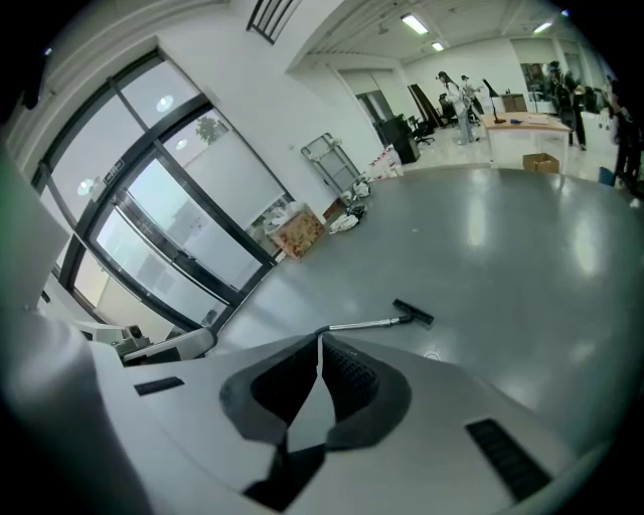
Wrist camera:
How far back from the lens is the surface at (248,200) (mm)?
Close to 1915 mm.
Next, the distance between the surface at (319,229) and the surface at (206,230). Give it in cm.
Somewhere around 150.5 cm.
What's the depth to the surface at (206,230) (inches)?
66.2 in, roughly.
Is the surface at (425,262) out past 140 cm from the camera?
no
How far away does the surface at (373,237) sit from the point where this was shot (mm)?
Its depth is about 1423 mm.
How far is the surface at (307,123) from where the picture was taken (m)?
The depth is 1.800 m.
